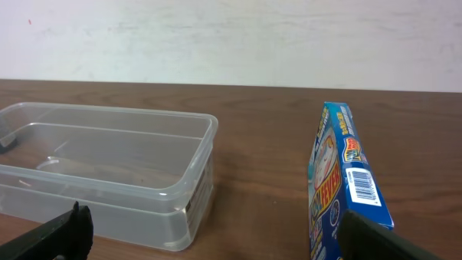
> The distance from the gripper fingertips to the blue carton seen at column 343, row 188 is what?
approx 12.3 centimetres
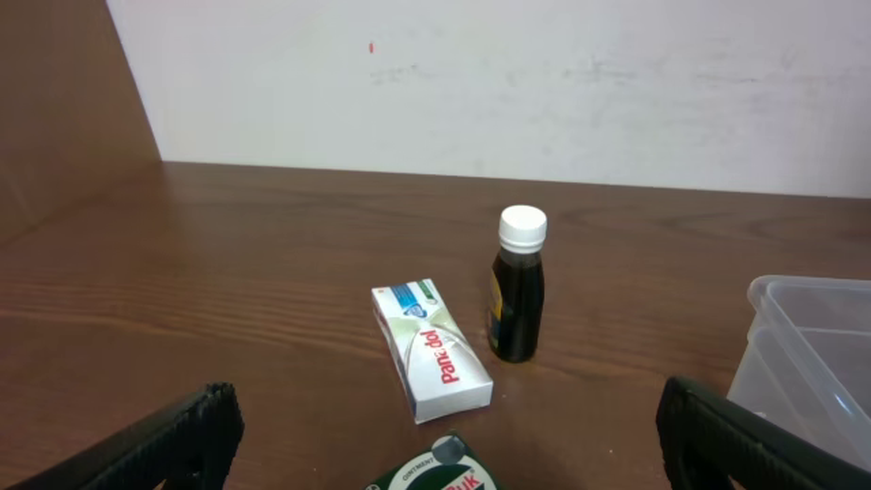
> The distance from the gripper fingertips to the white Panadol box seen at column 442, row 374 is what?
approx 18.7 centimetres
